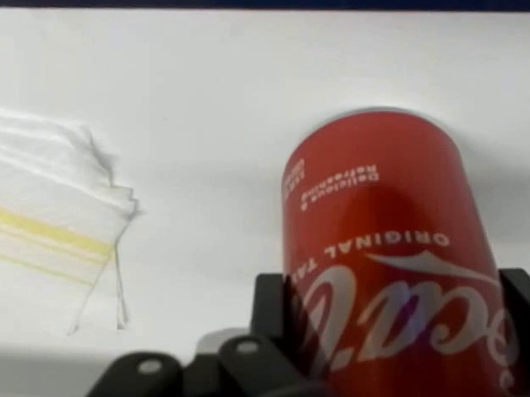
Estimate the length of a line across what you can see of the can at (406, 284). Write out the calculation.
True size ≈ 5.0 cm
Endpoints: (296, 317), (493, 258)
Size in pixels = sqrt((493 - 296)^2 + (317 - 258)^2) = 206 px
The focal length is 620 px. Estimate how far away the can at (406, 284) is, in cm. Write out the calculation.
Depth = focal length * true size / size in pixels = 620 * 5.0 / 206 = 15.0 cm
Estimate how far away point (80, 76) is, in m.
0.18
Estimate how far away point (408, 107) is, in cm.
17.7
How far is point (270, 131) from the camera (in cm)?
19.2
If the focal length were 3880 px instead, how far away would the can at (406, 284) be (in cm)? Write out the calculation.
Depth = focal length * true size / size in pixels = 3880 * 5.0 / 206 = 94.2 cm
